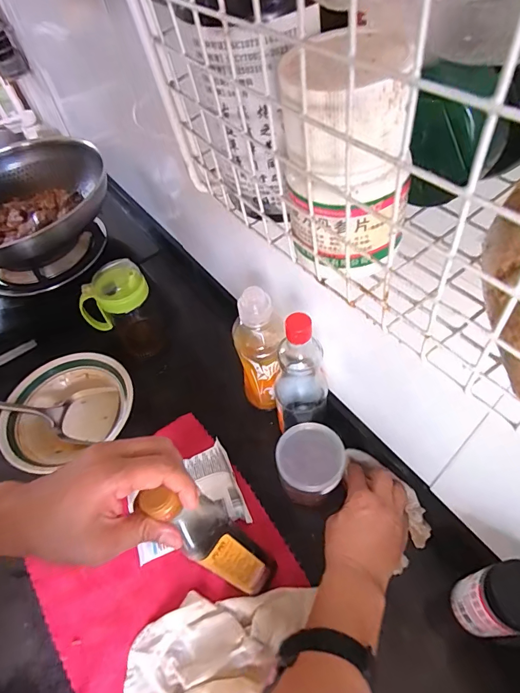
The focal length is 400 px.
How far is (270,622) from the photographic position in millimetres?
448

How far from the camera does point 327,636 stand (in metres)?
0.357

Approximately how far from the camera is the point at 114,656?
45.9cm

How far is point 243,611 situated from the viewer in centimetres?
46.0

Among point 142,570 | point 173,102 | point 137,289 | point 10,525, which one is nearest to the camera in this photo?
point 173,102

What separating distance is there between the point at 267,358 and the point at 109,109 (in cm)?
132.5

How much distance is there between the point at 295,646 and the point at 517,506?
9.55 inches

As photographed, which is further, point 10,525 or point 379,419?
point 379,419

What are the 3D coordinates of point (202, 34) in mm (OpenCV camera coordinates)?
(-14, -76, 98)

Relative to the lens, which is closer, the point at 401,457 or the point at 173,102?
the point at 173,102

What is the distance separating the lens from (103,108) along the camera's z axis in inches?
54.16

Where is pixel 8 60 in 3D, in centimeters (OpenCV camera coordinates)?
(-65.7, -74.7, 105.6)

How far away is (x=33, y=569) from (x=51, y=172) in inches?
27.50

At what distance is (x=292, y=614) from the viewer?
453 millimetres

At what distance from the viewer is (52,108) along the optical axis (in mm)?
1300

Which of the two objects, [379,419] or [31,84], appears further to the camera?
[31,84]

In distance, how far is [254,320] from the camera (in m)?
0.477

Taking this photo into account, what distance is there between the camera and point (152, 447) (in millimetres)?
330

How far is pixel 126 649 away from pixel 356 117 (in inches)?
22.54

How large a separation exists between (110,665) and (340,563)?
11.24 inches

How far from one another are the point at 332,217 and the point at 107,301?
57.1 centimetres

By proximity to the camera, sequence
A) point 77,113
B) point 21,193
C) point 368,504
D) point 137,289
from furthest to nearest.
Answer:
1. point 77,113
2. point 21,193
3. point 137,289
4. point 368,504

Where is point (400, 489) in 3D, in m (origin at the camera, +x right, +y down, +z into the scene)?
(0.172, 0.175, 0.496)
